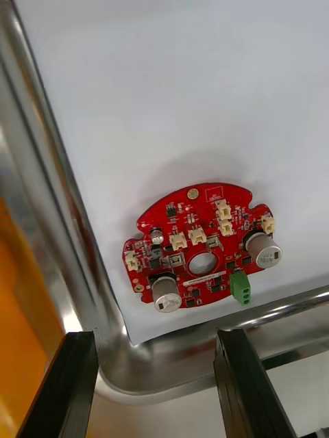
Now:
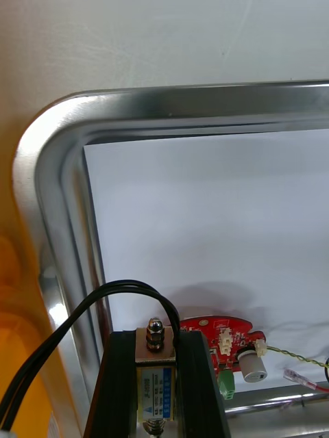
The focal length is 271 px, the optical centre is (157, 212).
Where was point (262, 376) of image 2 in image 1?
[276, 254]
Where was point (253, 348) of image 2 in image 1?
[261, 230]
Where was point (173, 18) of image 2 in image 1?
out of view
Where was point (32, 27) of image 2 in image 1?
out of view
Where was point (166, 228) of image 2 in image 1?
[127, 86]
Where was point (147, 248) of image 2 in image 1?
[110, 117]
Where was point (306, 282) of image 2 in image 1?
[303, 141]
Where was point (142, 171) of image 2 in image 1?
[83, 12]
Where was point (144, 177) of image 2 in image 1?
[87, 20]
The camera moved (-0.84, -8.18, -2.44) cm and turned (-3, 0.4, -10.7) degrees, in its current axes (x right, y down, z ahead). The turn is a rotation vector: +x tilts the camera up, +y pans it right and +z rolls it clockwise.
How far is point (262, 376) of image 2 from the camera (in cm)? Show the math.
In image 1: (276, 254)
Lens distortion: small
With the camera's turn undone = (276, 254) rotated by (3, -0.4, 10.7) degrees = (264, 260)
Parallax in y = 260 − 376 = -116 px
Pixels from centre = 260 − 212 = 48 px
Depth = (focal length × move down − pixels from centre × move ahead) ÷ parallax = (271 × (-8.18) − 48 × (-2.44)) ÷ (-116) = (-2216.78 − (-117.12)) ÷ (-116) = -2099.66 ÷ (-116) = 18.1 cm
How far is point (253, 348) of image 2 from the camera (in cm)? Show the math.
In image 1: (261, 230)
Lens distortion: small
With the camera's turn undone = (261, 230) rotated by (3, -0.4, 10.7) degrees = (255, 235)
Parallax in y = 235 − 348 = -113 px
Pixels from centre = 235 − 212 = 23 px
Depth = (focal length × move down − pixels from centre × move ahead) ÷ parallax = (271 × (-8.18) − 23 × (-2.44)) ÷ (-113) = (-2216.78 − (-56.12)) ÷ (-113) = -2160.66 ÷ (-113) = 19.1 cm
